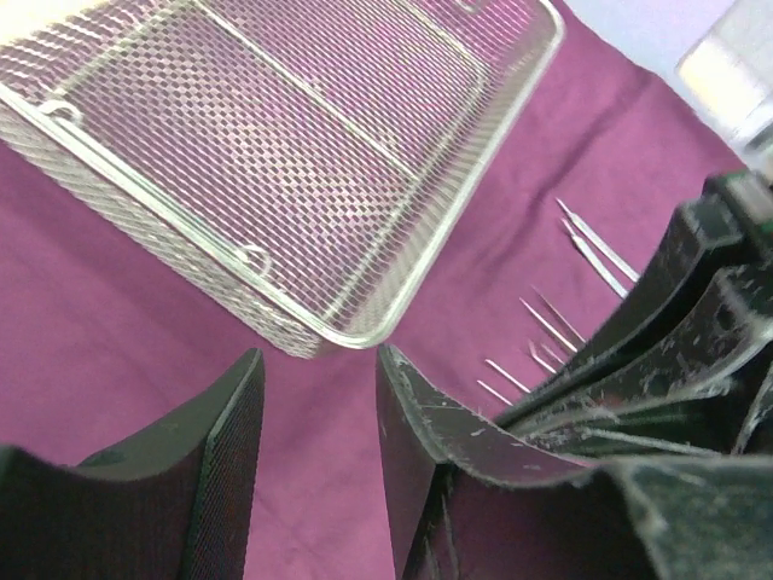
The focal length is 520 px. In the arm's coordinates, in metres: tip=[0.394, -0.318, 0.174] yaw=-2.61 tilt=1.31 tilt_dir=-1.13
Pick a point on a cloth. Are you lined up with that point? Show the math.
Cloth: pixel (0, 326)
Going straight down, the gripper lands at: (233, 434)
Gap right in the picture ≈ -0.120 m
Gap up in the picture ≈ 0.045 m
Picture right, in the arm's axes = (cos(yaw), sin(yaw)) = (cos(-2.61), sin(-2.61)) = (-0.862, -0.507)
Picture up, in the arm's axes = (-sin(yaw), cos(yaw)) = (0.507, -0.862)
Move = gap right * picture right + gap up * picture up = -0.120 * (-0.862, -0.507) + 0.045 * (0.507, -0.862) = (0.126, 0.022) m
New position = tip + move = (0.394, -0.318) + (0.126, 0.022) = (0.520, -0.296) m
Length of the move = sqrt(0.126^2 + 0.022^2) = 0.128 m
Lined up (within 0.02 m)? 0.128 >= 0.02, so no
